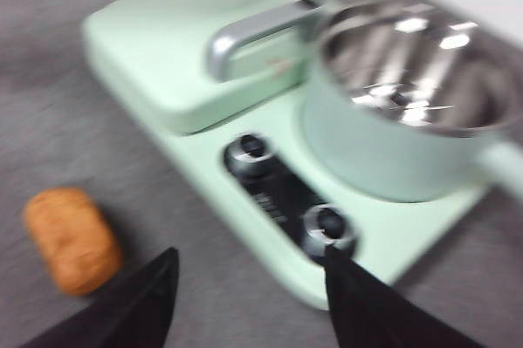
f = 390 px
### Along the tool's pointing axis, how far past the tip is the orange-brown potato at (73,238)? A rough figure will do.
For the fingertips to be even with the orange-brown potato at (73,238), the arm must advance 14 centimeters.

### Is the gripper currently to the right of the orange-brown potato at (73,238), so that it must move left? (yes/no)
yes

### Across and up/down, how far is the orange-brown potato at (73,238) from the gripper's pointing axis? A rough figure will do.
The alignment correction needed for the orange-brown potato at (73,238) in the gripper's own frame is 13 centimeters left and 8 centimeters down.

